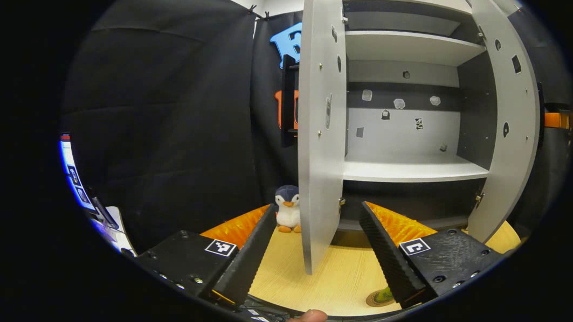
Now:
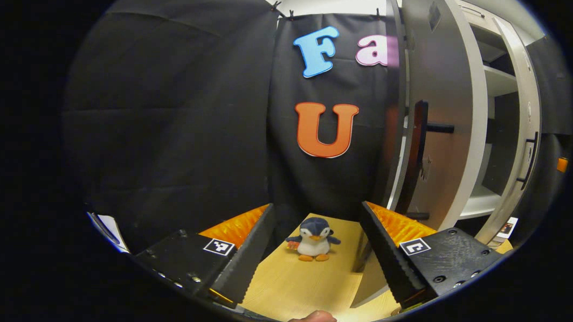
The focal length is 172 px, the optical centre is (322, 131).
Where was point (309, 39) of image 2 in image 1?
[282, 35]
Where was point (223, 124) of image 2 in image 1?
[212, 113]
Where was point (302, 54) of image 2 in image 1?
[277, 49]
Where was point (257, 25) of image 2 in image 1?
[237, 28]
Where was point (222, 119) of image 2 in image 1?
[211, 108]
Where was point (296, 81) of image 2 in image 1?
[274, 73]
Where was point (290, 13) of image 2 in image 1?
[266, 14]
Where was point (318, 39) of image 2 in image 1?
[291, 34]
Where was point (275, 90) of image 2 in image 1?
[256, 82]
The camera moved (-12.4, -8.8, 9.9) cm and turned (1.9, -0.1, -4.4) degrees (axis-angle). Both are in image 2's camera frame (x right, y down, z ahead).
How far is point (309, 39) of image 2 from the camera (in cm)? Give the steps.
Same point in image 1: (282, 35)
Lens distortion: too large to triangulate
Depth by eye ≈ 86.8 cm
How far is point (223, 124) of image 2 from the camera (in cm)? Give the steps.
Same point in image 1: (212, 113)
Lens distortion: too large to triangulate
Depth by eye ≈ 64.2 cm
